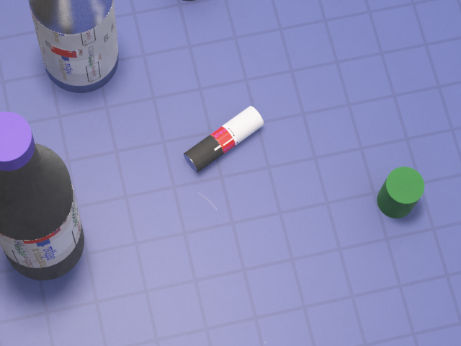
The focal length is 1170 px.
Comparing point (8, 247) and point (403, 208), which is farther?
point (403, 208)

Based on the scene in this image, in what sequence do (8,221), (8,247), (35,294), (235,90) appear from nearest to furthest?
1. (8,221)
2. (8,247)
3. (35,294)
4. (235,90)

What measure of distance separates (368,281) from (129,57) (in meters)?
0.258

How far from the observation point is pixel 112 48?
0.882 m

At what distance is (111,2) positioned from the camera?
2.697 feet

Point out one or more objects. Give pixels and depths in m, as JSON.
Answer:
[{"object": "bottle", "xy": [36, 205], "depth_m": 0.726}]

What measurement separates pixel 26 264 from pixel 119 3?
240 millimetres

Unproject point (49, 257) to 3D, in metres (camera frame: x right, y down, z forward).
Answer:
(-0.126, 0.059, 0.815)

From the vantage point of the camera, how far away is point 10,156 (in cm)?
66.0

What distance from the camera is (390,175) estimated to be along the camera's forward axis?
87.2 centimetres

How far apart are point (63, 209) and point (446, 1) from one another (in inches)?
15.44

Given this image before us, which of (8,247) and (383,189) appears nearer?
(8,247)

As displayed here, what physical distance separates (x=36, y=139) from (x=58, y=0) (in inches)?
6.07

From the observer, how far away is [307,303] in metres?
0.878

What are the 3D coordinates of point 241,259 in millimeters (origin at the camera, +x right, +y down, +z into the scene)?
(8, 65, 886)

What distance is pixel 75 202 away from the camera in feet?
2.599

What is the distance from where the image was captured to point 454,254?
89.7cm

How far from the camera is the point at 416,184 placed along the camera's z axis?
87.1 centimetres
